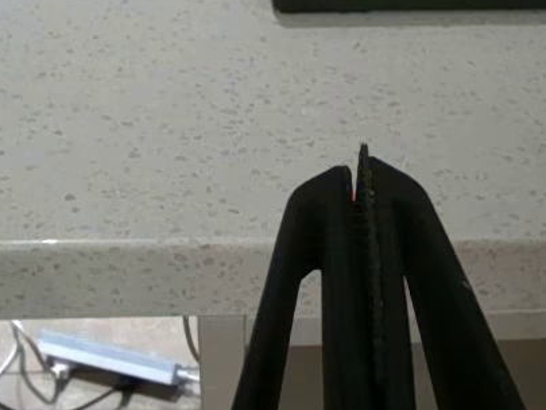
> So how far away from us is the spot at pixel column 185, row 376 in this picture? Round it.
about 127 cm
> How much distance lies between the spot at pixel column 185, row 376 and the spot at pixel column 224, row 277, point to point? Round it.
about 99 cm
> The spot at pixel column 246, row 126 to the spot at pixel column 59, row 163, how far? Round it.
about 7 cm
> More than 80 cm between the camera and the spot at pixel column 224, row 277?
no
> The spot at pixel column 45, row 28 from the spot at pixel column 43, row 126, distance? Round it.
about 7 cm
> Which of the spot at pixel column 545, row 252 or the spot at pixel column 45, row 28 is the shorter distance from the camera?
the spot at pixel column 545, row 252
